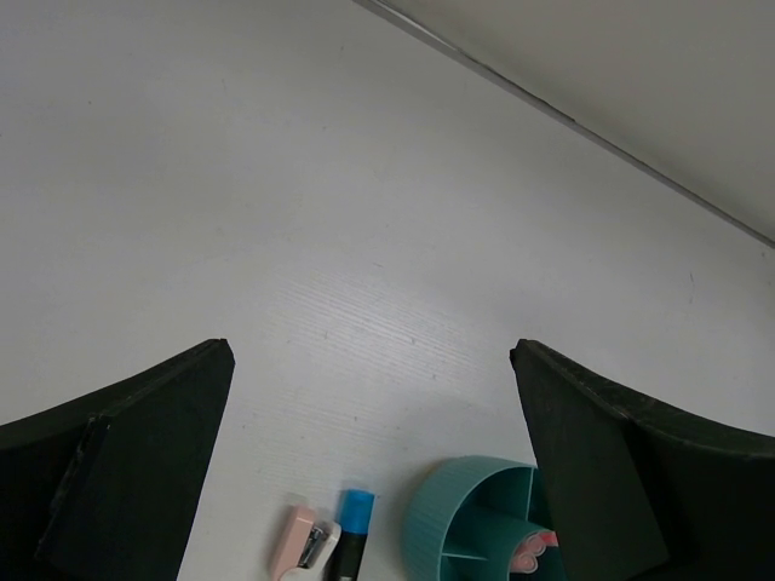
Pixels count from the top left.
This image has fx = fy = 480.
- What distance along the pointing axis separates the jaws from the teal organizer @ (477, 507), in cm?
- About 3 cm, forward only.
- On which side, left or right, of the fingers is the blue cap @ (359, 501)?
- Left!
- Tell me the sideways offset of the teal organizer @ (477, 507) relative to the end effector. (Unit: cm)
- Just about 8 cm right.
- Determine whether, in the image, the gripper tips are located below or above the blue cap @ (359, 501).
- The gripper tips appear above the blue cap @ (359, 501) in the image.
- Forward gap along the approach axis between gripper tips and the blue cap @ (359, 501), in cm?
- About 4 cm, forward only.
